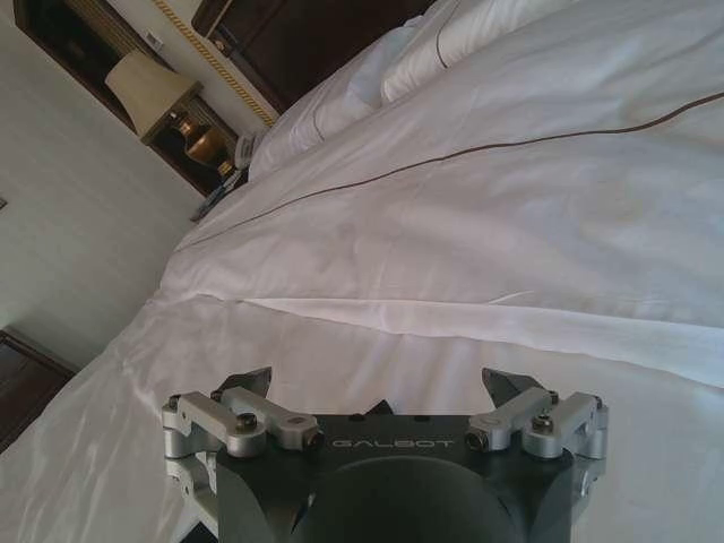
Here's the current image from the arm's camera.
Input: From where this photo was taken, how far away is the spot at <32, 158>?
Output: Approximately 291.7 cm.
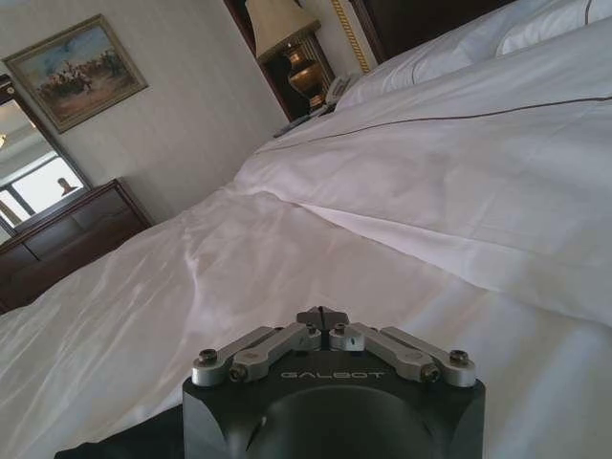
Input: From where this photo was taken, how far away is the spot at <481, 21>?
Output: Approximately 112.9 cm.
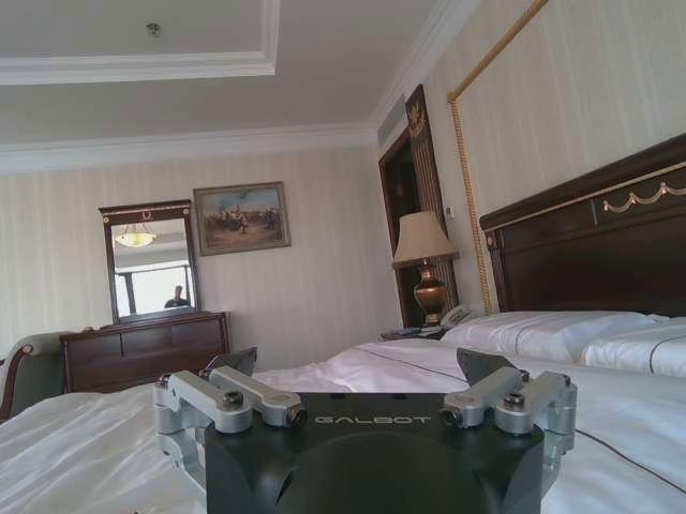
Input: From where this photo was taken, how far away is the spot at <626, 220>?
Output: Approximately 140.2 cm.
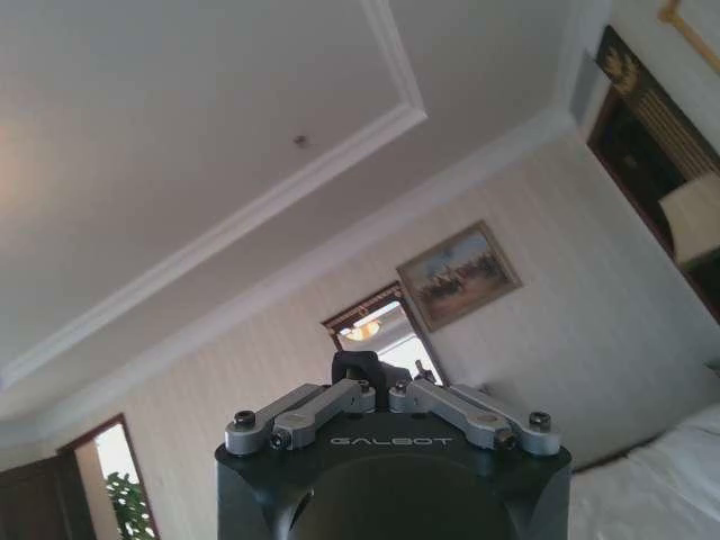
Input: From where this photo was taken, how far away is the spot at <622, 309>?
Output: Approximately 305.8 cm.
